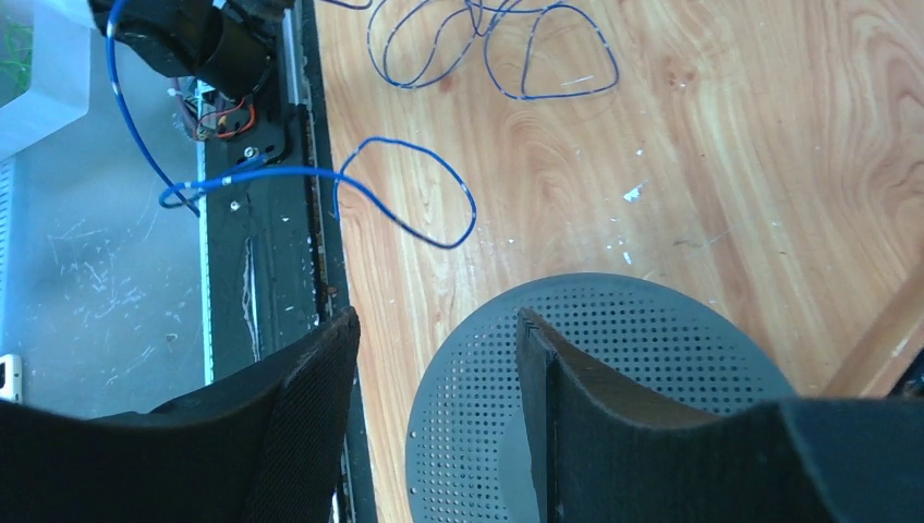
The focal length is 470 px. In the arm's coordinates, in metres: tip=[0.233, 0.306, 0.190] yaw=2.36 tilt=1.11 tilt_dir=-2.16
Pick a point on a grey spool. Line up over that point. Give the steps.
Grey spool: pixel (646, 329)
Where the gripper would land: (546, 339)
Gap right in the picture ≈ 0.062 m
Gap up in the picture ≈ 0.002 m
Picture right, in the arm's axes = (cos(yaw), sin(yaw)) = (cos(2.36), sin(2.36)) = (-0.710, 0.704)
Picture up, in the arm's axes = (-sin(yaw), cos(yaw)) = (-0.704, -0.710)
Move = gap right × picture right + gap up × picture up = 0.062 × (-0.710, 0.704) + 0.002 × (-0.704, -0.710) = (-0.045, 0.042) m
New position = tip + move = (0.233, 0.306) + (-0.045, 0.042) = (0.188, 0.348) m
Length of the move = √((-0.045)² + 0.042²) = 0.062 m
Lined up already (within 0.02 m)? 0.062 ≥ 0.02, so no
